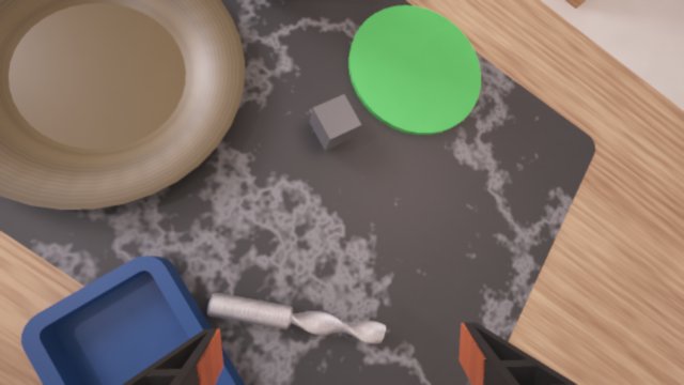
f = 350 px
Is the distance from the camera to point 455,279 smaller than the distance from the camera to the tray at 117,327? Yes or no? no
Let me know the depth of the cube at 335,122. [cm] about 21.0 cm
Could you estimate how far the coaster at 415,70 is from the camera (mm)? about 248 mm
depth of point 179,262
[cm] about 19.9 cm
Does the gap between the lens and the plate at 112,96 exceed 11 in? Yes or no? no
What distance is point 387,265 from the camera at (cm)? about 22.1 cm
